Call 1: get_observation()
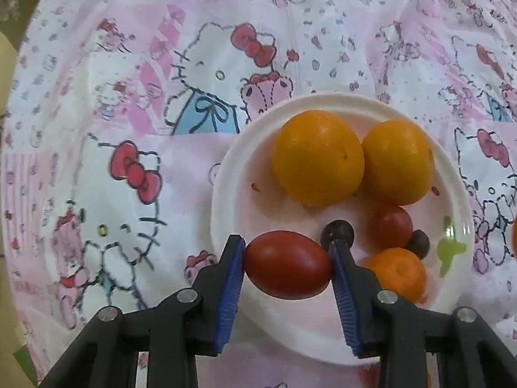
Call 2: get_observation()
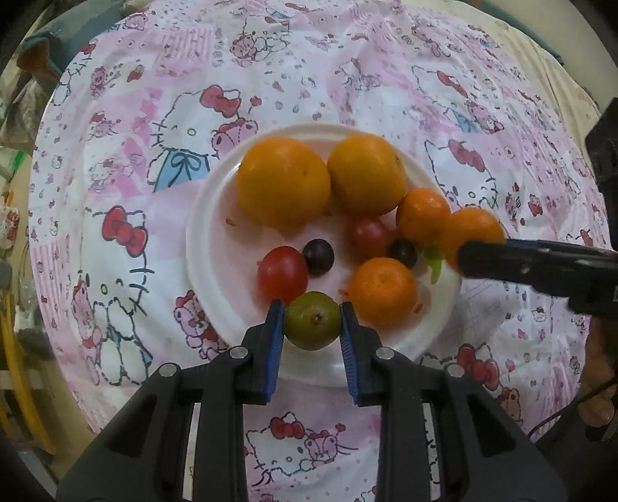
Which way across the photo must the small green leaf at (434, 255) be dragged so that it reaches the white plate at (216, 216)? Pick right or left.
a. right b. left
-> b. left
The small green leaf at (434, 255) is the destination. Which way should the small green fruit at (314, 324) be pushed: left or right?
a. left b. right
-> b. right
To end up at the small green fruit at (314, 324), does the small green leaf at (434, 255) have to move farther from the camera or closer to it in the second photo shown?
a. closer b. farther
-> a. closer
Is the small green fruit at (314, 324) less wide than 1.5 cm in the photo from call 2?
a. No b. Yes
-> a. No
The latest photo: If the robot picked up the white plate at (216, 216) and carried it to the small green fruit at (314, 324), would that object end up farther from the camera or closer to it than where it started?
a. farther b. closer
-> b. closer
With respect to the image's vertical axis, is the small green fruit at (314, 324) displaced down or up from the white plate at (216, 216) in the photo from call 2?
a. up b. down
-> b. down
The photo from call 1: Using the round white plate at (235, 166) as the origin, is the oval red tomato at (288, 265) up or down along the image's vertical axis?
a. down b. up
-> a. down
